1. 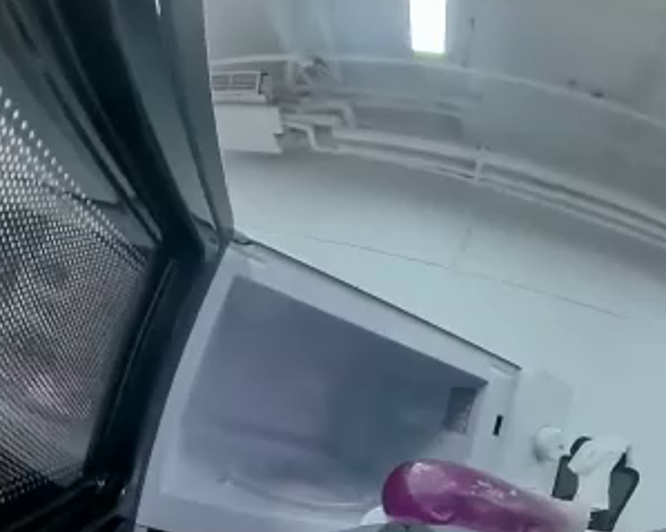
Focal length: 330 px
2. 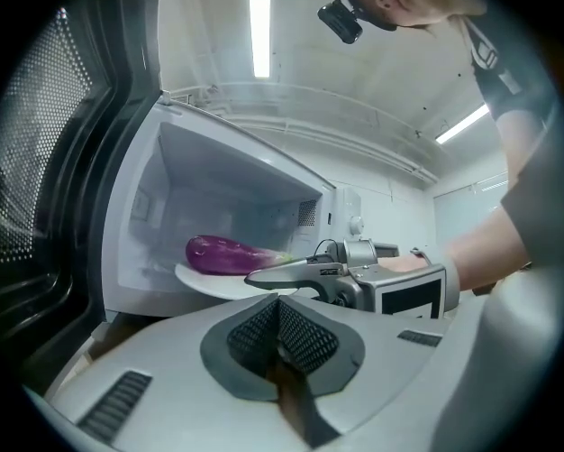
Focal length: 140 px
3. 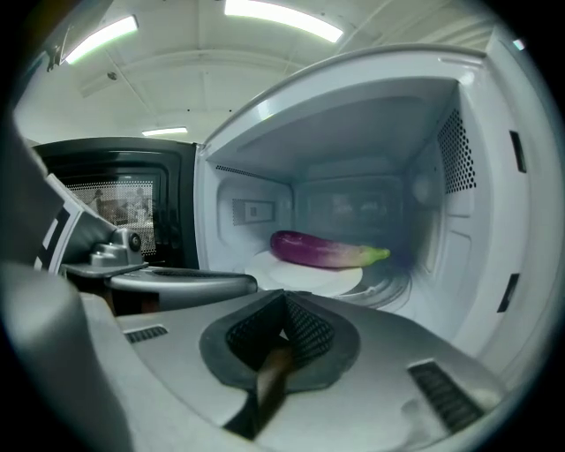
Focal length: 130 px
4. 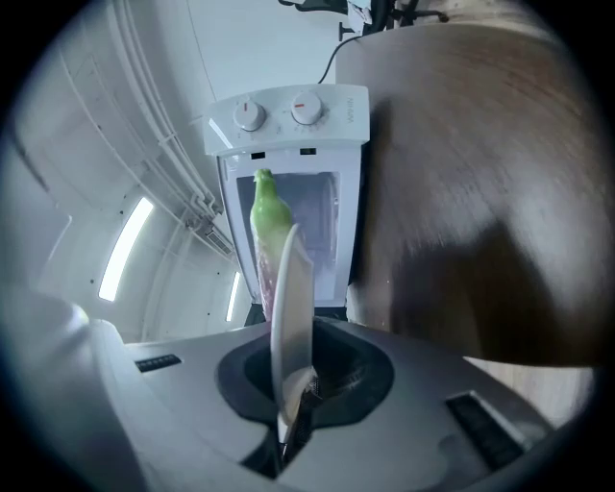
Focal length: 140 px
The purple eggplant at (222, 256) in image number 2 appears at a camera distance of 0.14 m.
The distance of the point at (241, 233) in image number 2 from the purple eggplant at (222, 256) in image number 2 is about 0.28 m.
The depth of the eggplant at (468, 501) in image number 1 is 0.11 m.
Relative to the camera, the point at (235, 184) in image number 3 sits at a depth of 0.23 m.
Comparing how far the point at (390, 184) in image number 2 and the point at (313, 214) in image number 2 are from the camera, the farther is the point at (390, 184) in image number 2.
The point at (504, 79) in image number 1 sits 1.87 m from the camera.
